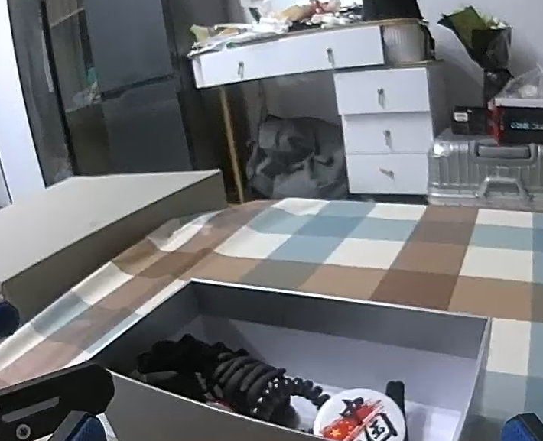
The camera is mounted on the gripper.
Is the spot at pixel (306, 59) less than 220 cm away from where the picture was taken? yep
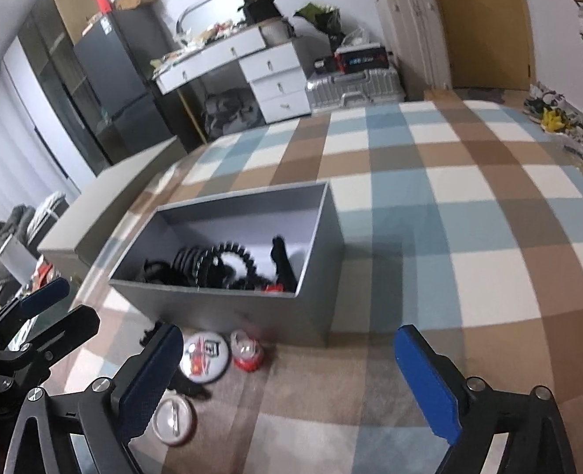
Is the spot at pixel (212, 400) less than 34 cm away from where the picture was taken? yep
